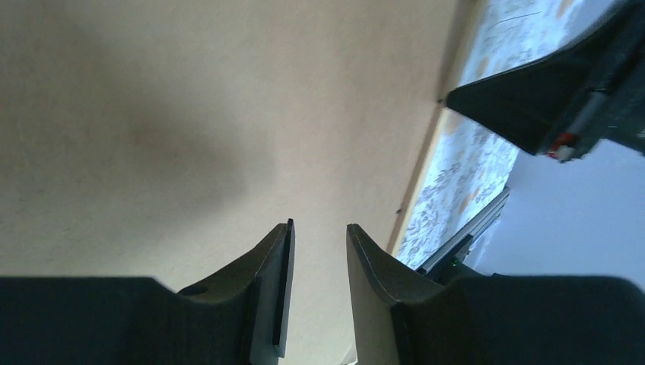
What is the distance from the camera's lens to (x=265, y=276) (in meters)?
0.09

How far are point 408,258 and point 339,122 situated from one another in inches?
11.31

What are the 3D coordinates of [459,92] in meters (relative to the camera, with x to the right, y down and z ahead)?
(0.106, -0.074, 0.257)

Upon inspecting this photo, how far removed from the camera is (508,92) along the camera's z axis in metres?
0.23

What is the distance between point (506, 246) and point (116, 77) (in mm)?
898

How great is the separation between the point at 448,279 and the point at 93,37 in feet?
1.93

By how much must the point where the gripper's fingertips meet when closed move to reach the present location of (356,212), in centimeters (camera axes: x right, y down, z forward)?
(2.7, 0.2, 10.5)

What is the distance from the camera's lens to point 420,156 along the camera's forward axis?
0.29 m

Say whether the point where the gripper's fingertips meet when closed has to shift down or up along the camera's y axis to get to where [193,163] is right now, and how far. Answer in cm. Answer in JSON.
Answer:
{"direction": "up", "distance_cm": 2.8}

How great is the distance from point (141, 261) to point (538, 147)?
25.4 centimetres

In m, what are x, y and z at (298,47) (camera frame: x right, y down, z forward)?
(-0.012, -0.064, 0.151)

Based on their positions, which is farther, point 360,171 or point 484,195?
point 484,195

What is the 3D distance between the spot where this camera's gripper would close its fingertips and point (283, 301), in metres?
0.04

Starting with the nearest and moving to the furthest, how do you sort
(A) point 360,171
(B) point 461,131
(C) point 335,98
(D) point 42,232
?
(D) point 42,232
(C) point 335,98
(A) point 360,171
(B) point 461,131

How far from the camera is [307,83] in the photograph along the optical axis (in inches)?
6.42

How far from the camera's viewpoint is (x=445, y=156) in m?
0.36

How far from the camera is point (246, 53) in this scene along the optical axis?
13.5 cm

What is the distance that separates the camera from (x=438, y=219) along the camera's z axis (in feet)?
1.48

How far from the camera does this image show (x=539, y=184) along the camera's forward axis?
0.71 metres

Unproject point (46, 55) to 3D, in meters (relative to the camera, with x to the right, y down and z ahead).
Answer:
(-0.079, -0.037, 0.092)

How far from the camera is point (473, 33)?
26.9cm

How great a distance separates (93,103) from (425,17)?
197mm

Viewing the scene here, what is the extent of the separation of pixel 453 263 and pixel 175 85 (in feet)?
1.83

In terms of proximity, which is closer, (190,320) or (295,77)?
(190,320)

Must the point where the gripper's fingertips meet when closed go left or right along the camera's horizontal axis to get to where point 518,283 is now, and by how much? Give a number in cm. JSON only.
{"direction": "right", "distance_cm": 2.2}

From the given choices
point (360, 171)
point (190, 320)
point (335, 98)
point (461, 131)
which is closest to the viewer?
point (190, 320)

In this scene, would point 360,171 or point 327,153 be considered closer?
point 327,153
